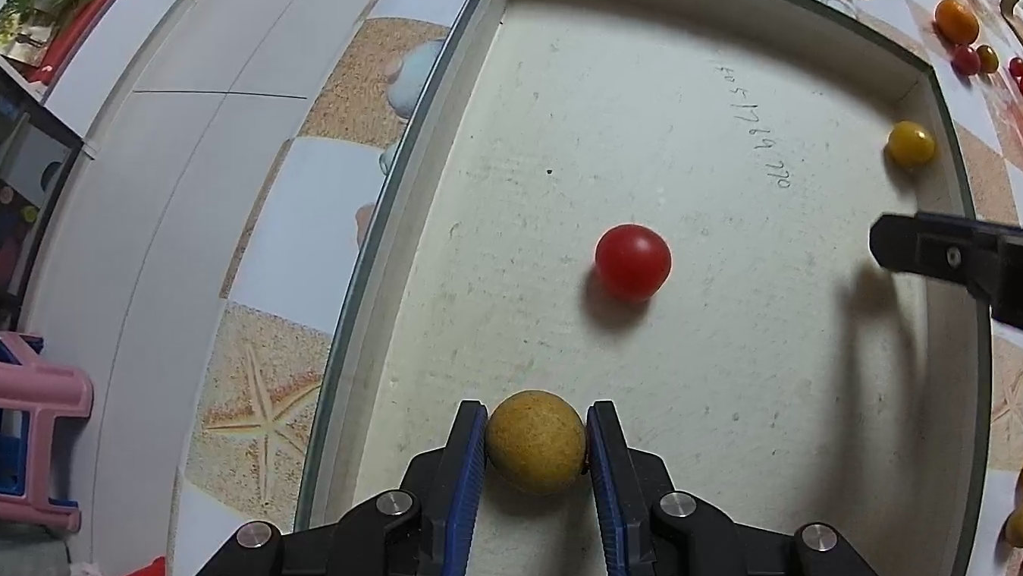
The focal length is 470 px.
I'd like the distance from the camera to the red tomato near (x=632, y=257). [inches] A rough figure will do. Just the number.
5
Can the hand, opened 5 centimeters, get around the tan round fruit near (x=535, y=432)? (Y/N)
Y.
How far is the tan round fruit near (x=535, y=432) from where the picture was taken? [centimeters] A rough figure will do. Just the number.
11
